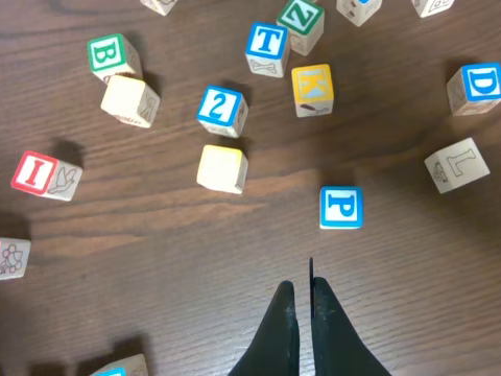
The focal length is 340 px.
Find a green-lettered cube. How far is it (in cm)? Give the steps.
Location: (112, 51)
Edge pixels: (90, 61), (138, 55)
Size in pixels = sqrt((138 - 90)^2 + (61 - 55)^2) = 48 px
Actual size ≈ 3.9 cm
Distance = focal length * actual size / size in pixels = 340 * 3.9 / 48 = 27.6 cm
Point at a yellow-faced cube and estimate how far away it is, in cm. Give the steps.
Location: (129, 102)
Edge pixels: (124, 122), (138, 79)
Size in pixels = sqrt((138 - 124)^2 + (122 - 79)^2) = 45 px
Actual size ≈ 3.7 cm
Distance = focal length * actual size / size in pixels = 340 * 3.7 / 45 = 28.0 cm
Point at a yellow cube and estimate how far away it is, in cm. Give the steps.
Location: (311, 77)
Edge pixels: (310, 66), (316, 115)
Size in pixels = sqrt((316 - 310)^2 + (115 - 66)^2) = 49 px
Actual size ≈ 3.9 cm
Distance = focal length * actual size / size in pixels = 340 * 3.9 / 49 = 27.1 cm
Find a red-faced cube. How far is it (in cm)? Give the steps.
Location: (46, 178)
Edge pixels: (40, 195), (53, 158)
Size in pixels = sqrt((53 - 40)^2 + (195 - 158)^2) = 39 px
Actual size ≈ 3.0 cm
Distance = focal length * actual size / size in pixels = 340 * 3.0 / 39 = 26.2 cm
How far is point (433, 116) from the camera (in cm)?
28.7
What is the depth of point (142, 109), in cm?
27.6
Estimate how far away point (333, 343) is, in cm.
6.3
